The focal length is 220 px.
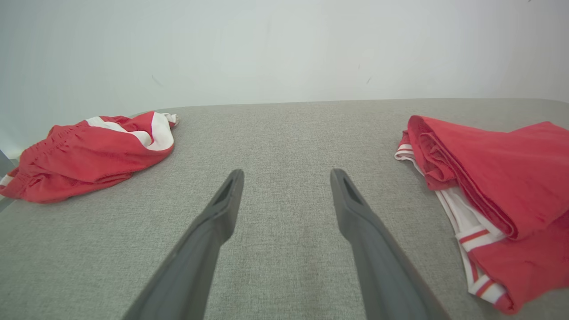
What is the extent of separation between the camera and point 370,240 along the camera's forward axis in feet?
0.23

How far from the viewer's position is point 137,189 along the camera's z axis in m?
0.24

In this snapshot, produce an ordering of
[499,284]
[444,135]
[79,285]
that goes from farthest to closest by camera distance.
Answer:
[444,135] → [79,285] → [499,284]

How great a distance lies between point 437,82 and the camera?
23.28 inches

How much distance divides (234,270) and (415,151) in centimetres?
22.1

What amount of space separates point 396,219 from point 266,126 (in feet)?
0.74

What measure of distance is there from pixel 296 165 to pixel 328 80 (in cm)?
42.7

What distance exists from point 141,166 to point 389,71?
0.62 meters

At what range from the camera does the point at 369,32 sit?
1.719 ft

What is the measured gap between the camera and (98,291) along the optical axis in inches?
6.45

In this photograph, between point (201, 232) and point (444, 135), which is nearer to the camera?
point (201, 232)

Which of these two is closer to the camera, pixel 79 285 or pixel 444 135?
pixel 79 285

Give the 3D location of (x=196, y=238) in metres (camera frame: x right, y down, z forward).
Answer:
(-0.029, 0.023, 0.071)

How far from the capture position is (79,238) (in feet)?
0.66

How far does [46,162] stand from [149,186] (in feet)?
0.38

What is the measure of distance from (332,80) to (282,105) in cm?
24.6

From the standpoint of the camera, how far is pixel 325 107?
1.320 feet

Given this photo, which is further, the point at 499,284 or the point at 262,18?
the point at 262,18

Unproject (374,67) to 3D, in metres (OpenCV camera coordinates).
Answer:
(0.244, -0.279, 0.571)

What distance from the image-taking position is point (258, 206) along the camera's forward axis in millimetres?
215

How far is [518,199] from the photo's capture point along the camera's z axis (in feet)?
0.54

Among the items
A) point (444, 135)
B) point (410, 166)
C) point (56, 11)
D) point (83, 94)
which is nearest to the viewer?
point (444, 135)

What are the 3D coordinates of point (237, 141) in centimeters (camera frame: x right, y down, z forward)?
(-6.7, -4.2, 30.8)
